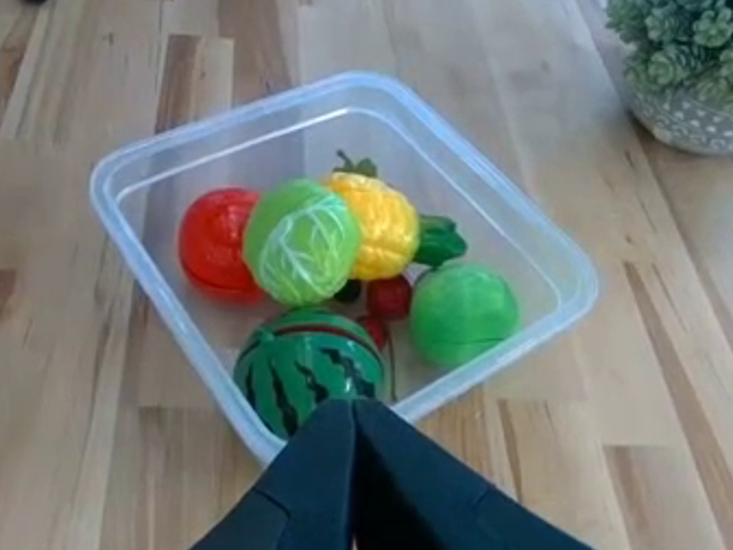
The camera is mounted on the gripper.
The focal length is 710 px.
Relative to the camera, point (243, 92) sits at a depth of 18.9 inches.
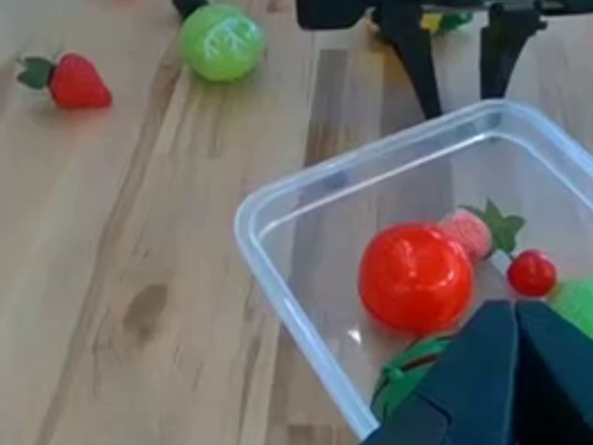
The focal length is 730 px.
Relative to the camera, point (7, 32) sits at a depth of 21.2 inches.
